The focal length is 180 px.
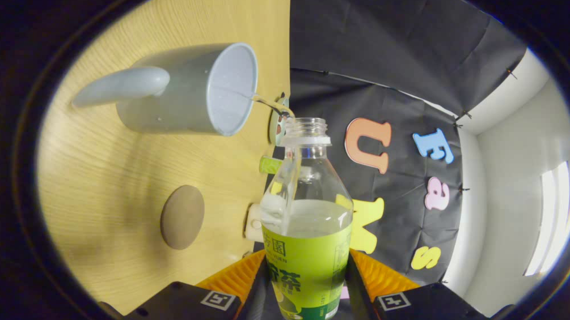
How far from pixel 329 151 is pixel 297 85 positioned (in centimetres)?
47.8

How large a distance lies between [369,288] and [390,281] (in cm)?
1.5

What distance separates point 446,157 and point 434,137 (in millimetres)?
184

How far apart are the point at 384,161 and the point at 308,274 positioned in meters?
0.933

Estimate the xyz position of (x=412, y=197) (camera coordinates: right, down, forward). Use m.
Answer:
(0.702, 0.230, 0.812)

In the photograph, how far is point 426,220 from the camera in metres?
0.769

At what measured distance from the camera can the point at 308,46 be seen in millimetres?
806

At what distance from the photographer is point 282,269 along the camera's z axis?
9.6cm

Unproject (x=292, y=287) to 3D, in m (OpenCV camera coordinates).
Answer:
(0.002, 0.097, 0.093)

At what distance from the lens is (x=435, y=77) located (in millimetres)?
737

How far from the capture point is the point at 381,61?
0.792 m

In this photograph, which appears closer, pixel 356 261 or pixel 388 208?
pixel 356 261

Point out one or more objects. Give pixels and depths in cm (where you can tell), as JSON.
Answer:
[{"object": "bottle", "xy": [308, 235], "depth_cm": 9.0}, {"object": "table", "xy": [112, 184]}, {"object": "cup", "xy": [191, 90]}]

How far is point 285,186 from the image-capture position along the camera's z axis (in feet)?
0.350

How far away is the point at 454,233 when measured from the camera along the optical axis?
0.730 metres

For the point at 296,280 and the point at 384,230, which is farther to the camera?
the point at 384,230

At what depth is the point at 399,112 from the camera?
943 mm
